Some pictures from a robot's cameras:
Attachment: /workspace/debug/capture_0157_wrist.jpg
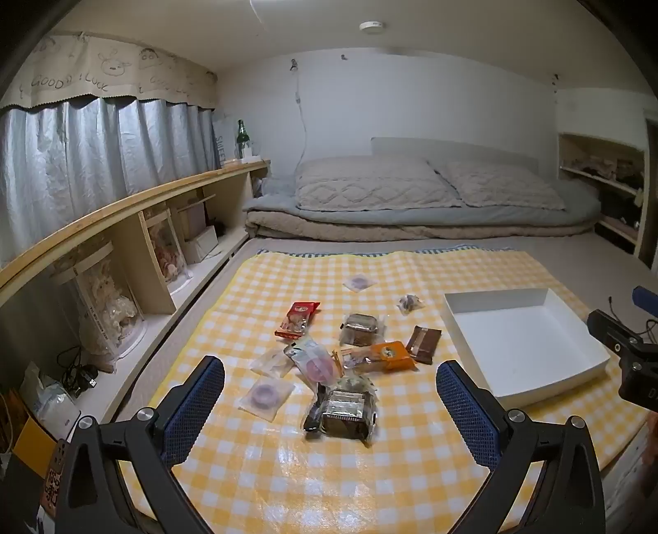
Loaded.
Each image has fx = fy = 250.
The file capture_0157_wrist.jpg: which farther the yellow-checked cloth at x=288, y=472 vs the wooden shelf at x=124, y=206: The wooden shelf.
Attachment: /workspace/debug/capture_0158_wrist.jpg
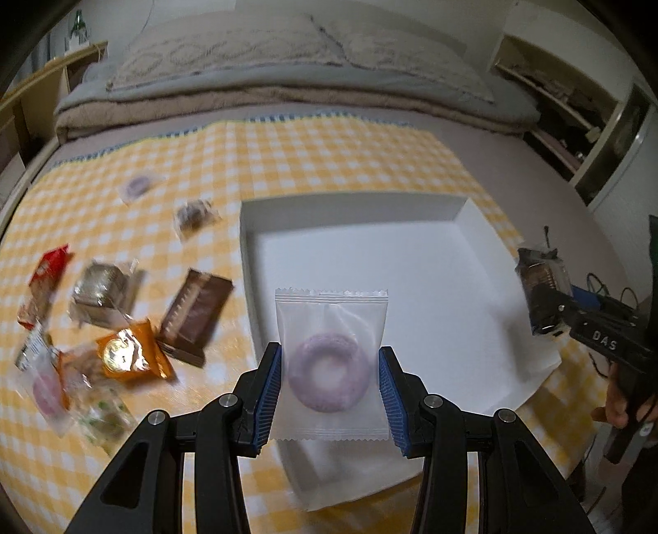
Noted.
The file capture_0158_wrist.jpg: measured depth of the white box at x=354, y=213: 26.4 cm.
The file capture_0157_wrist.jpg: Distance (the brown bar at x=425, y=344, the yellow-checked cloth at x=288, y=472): 30.6 cm.
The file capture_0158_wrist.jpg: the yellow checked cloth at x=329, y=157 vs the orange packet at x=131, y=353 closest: The orange packet.
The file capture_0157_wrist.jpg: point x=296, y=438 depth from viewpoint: 29.2 cm.
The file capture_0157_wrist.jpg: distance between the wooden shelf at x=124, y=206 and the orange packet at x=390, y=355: 54.2 cm.
